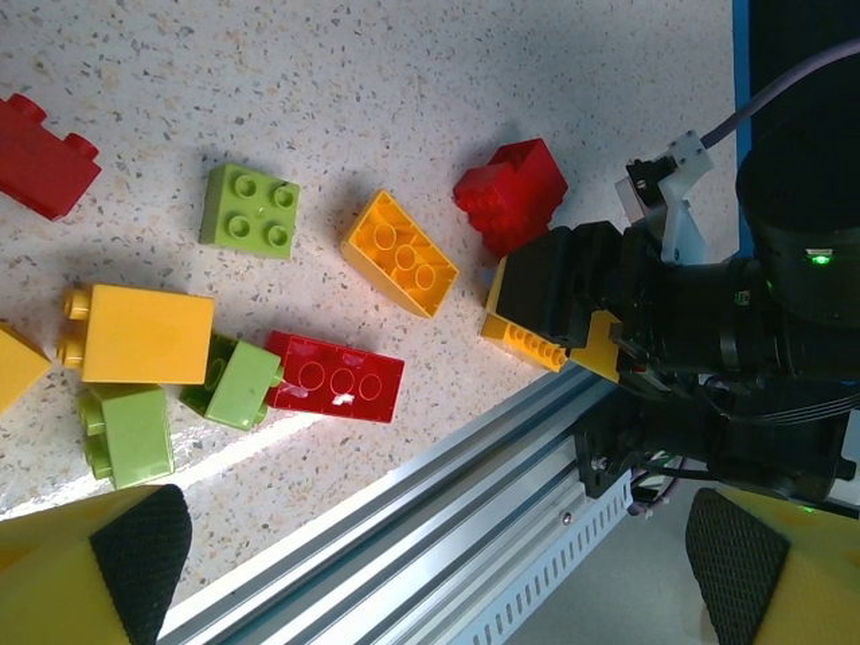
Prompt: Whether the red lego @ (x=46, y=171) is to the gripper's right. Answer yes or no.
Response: No.

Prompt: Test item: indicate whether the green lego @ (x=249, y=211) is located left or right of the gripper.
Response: Left.

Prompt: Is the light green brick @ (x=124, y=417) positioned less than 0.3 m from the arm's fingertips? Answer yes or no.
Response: Yes.

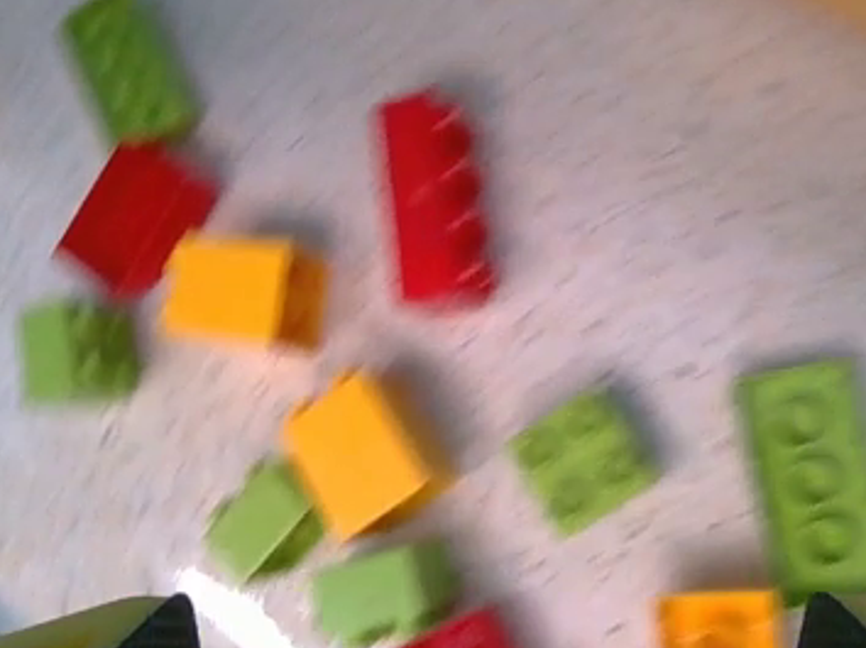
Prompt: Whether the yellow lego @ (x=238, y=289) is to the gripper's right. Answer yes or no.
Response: No.

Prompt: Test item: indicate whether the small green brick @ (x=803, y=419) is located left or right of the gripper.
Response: Right.

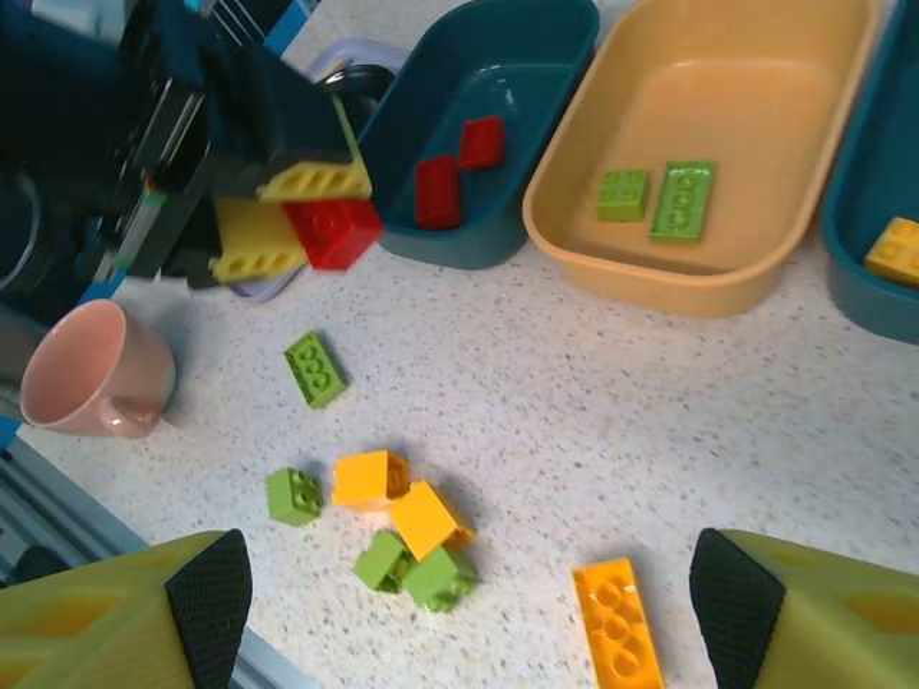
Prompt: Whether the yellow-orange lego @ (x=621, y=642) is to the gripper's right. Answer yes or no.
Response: Yes.

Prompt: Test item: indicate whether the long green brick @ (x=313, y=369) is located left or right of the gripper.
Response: Left.

